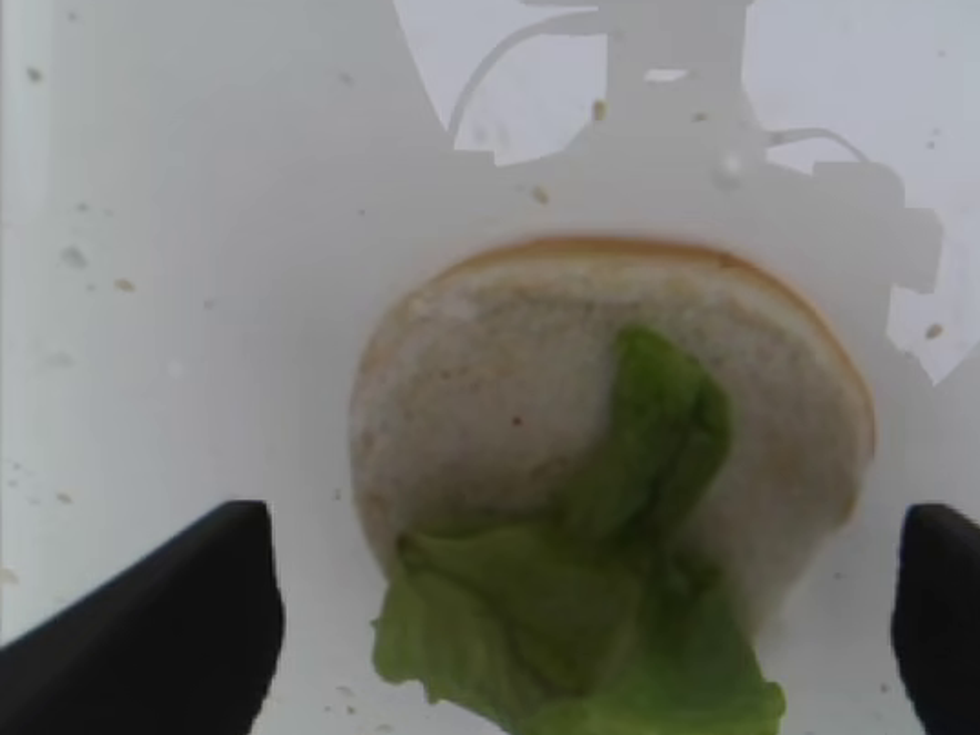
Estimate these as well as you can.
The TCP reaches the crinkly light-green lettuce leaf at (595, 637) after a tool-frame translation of 1 mm right, 21 mm down and 12 mm forward.
